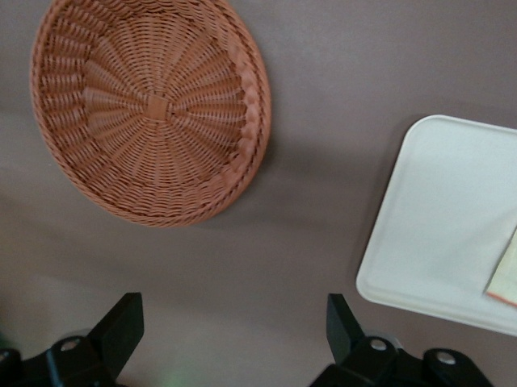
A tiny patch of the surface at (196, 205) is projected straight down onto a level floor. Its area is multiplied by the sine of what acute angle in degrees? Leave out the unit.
30
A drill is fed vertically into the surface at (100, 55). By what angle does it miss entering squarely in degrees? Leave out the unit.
3
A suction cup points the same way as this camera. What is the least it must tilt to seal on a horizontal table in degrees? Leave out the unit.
20
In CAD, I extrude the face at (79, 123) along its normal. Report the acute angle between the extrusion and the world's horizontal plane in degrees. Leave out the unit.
36
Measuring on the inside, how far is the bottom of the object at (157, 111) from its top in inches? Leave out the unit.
1.7
